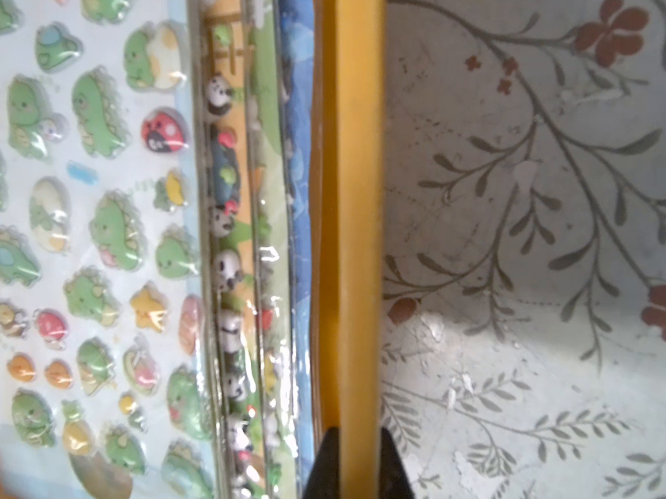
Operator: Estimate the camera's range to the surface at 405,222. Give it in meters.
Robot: 0.122 meters
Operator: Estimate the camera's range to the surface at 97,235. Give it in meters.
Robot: 0.134 meters
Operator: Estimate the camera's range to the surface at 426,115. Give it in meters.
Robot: 0.112 meters
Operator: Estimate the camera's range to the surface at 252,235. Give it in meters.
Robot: 0.118 meters
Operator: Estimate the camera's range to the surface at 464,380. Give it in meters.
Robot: 0.131 meters
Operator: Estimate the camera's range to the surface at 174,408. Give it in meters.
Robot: 0.141 meters
